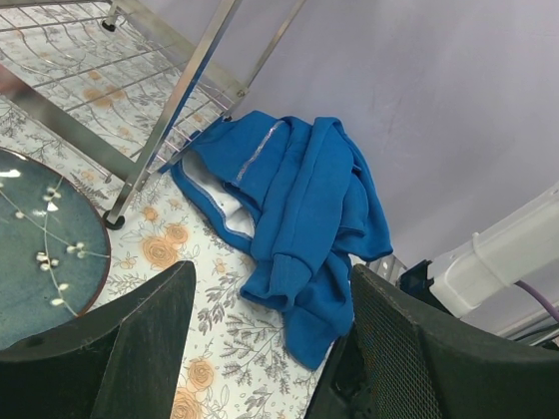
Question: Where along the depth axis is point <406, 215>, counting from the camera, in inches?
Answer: approximately 29.5 inches

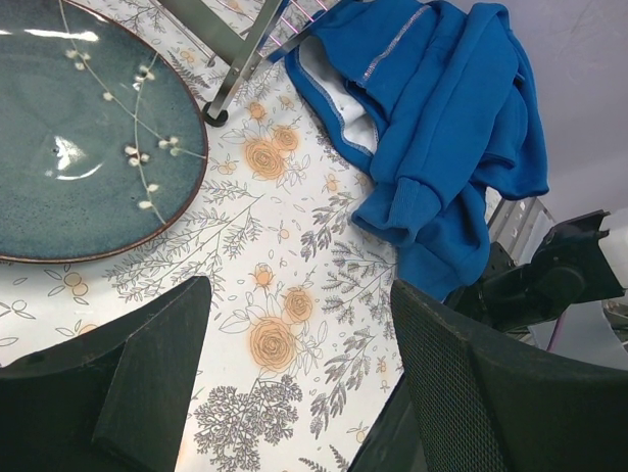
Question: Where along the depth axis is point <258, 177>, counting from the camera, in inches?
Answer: approximately 14.4 inches

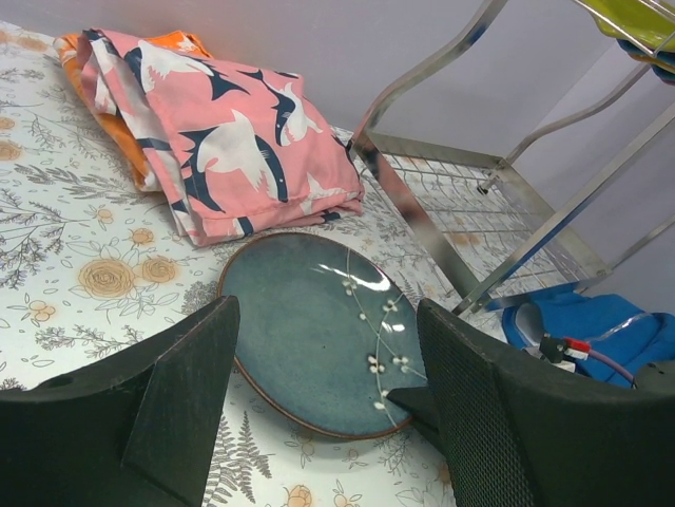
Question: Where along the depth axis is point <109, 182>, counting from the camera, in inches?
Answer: approximately 15.4 inches

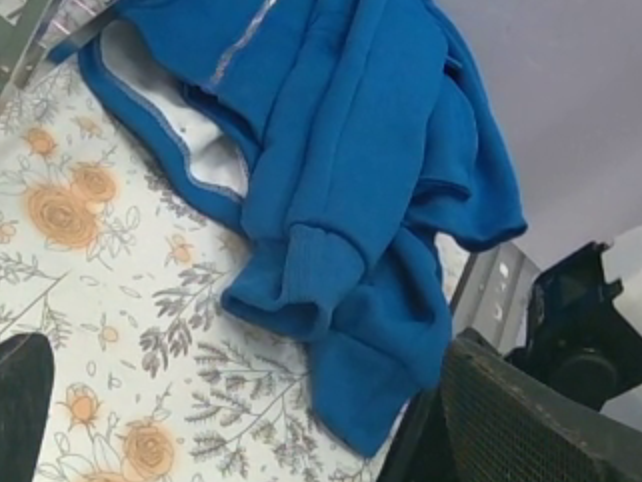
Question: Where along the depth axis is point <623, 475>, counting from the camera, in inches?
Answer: approximately 3.3 inches

